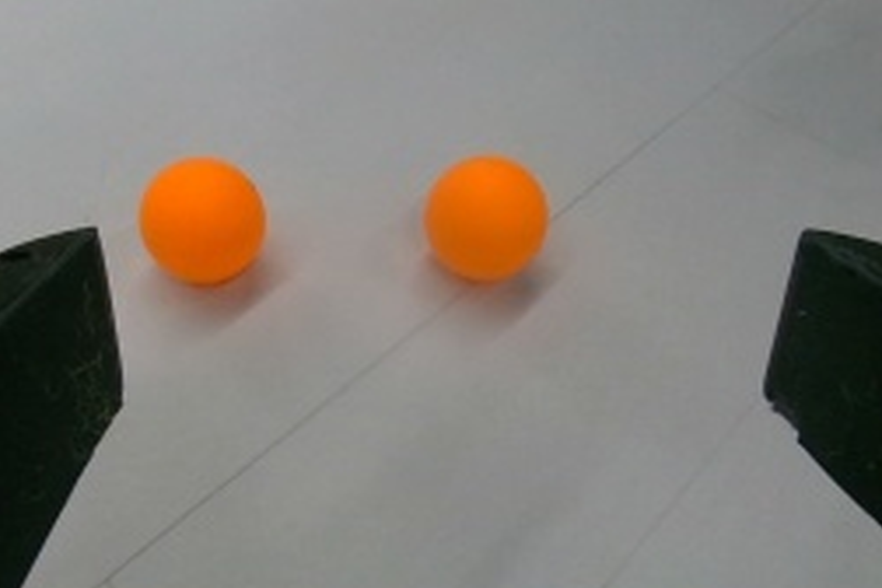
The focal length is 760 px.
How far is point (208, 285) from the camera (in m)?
0.246
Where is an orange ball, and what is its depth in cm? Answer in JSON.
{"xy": [201, 215], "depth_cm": 23.1}
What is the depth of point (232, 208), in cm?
23.5
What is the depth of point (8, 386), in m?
0.074
